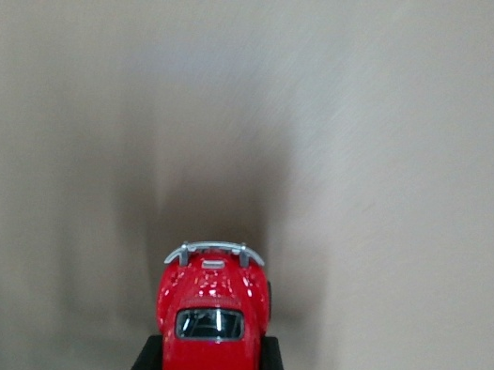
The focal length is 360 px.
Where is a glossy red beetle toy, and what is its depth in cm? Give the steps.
Pixel: (210, 346)
Opposite edges: (162, 346), (261, 346)
Apparent size = 261 - 162 = 99 px
Actual size ≈ 3.8 cm
Depth = focal length * actual size / apparent size = 360 * 3.8 / 99 = 13.8 cm
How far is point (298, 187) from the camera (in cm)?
17.0
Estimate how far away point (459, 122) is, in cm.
16.5
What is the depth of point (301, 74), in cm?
15.9
